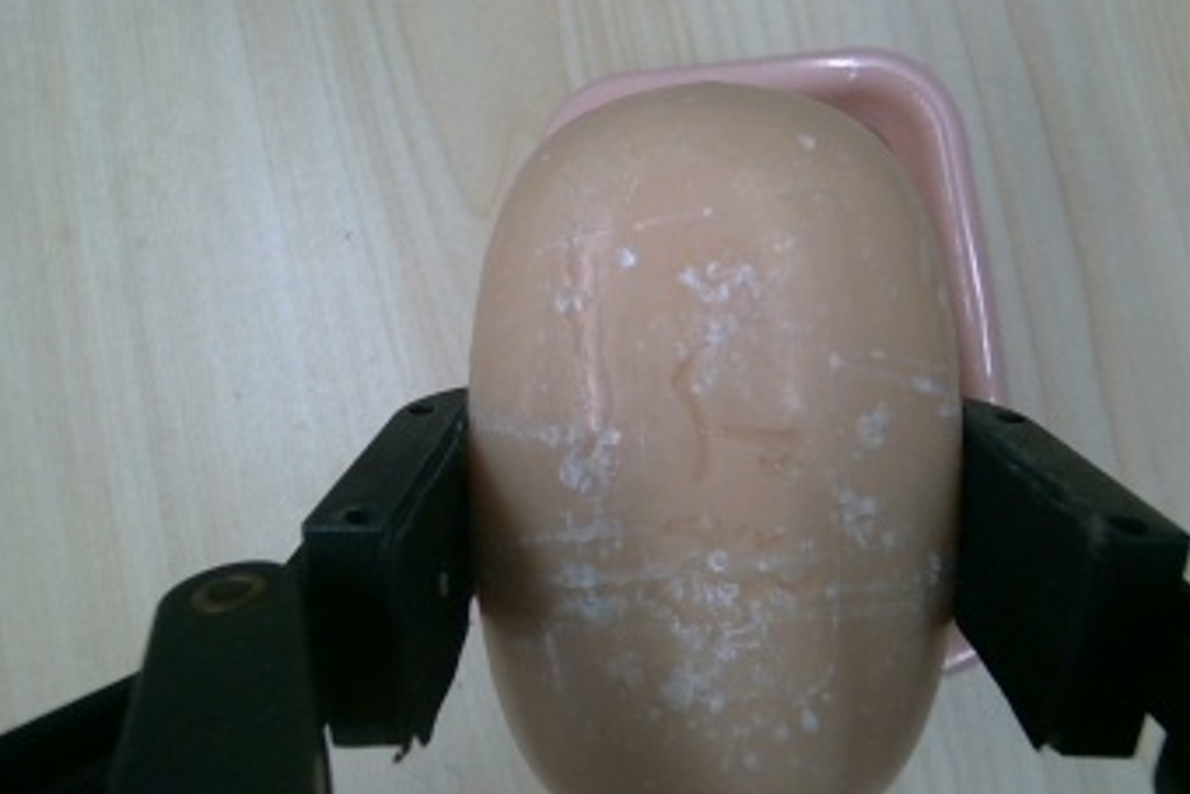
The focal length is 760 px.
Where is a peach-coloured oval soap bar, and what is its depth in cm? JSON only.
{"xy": [715, 393], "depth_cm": 7.2}
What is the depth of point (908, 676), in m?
0.08
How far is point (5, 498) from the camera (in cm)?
17.7
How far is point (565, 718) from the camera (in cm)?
7.7
